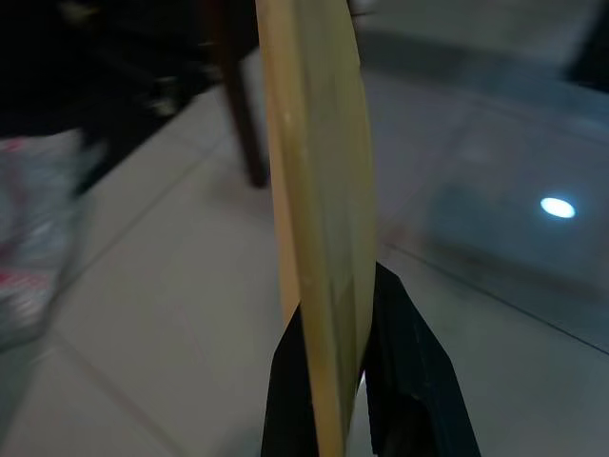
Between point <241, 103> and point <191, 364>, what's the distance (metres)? Measured point to point, point <241, 103> and point <191, 364> are 0.565 metres apart.
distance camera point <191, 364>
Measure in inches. Measured from the camera, point <191, 364> is 31.6 inches away.
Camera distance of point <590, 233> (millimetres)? From the lens, point <590, 233> is about 885 millimetres away.
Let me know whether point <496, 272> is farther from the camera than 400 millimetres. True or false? true
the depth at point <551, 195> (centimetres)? The distance between the lens and point <551, 195> is 94.1 centimetres.
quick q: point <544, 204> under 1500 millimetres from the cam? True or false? true
